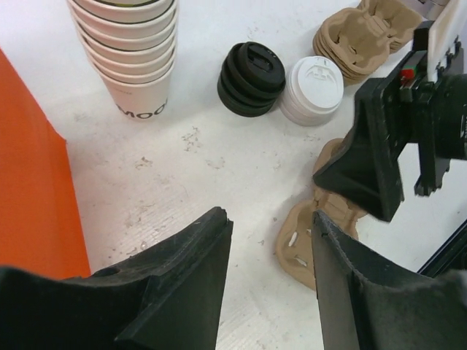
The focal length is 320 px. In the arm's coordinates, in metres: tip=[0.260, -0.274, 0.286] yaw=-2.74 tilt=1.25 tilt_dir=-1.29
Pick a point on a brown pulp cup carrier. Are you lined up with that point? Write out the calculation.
Brown pulp cup carrier: at (292, 248)
Going straight down, the gripper lands at: (205, 261)
Error right in the image ≈ 0.116 m
Error up in the image ≈ 0.022 m
Image right, in the arm's axes = (cos(yaw), sin(yaw)) = (cos(-2.74), sin(-2.74)) = (-0.920, -0.391)
Image up, in the arm's axes = (-sin(yaw), cos(yaw)) = (0.391, -0.920)
Move = error right · image right + error up · image up = 0.116 · (-0.920, -0.391) + 0.022 · (0.391, -0.920) = (-0.098, -0.066) m
New position = tip + move = (0.260, -0.274) + (-0.098, -0.066) = (0.162, -0.340) m
Length of the move = √((-0.098)² + (-0.066)²) = 0.118 m
Lined up (within 0.02 m)? 0.118 ≥ 0.02, so no
